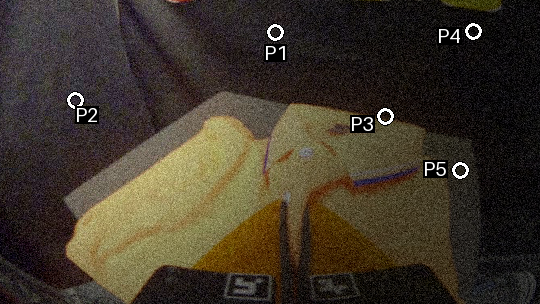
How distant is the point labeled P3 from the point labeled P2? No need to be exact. Close to 1.00m.
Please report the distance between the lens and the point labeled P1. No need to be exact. Depth: 0.58m.
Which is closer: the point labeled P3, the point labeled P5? The point labeled P5 sits closer.
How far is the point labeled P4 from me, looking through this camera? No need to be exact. Depth: 0.38m.
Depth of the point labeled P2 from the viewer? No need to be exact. 0.70m from the camera.
